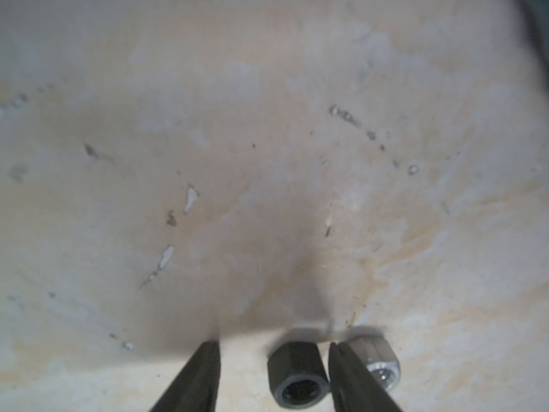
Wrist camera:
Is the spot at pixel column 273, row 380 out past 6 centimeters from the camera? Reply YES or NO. YES
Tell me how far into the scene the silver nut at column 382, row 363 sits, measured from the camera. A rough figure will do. Approx. 10 centimeters
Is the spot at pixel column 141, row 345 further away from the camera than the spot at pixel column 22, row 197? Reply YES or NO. YES
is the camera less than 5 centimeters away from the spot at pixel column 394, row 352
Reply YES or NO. NO
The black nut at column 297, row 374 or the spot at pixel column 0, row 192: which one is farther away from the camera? The black nut at column 297, row 374
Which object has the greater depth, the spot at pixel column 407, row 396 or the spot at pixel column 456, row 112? The spot at pixel column 407, row 396
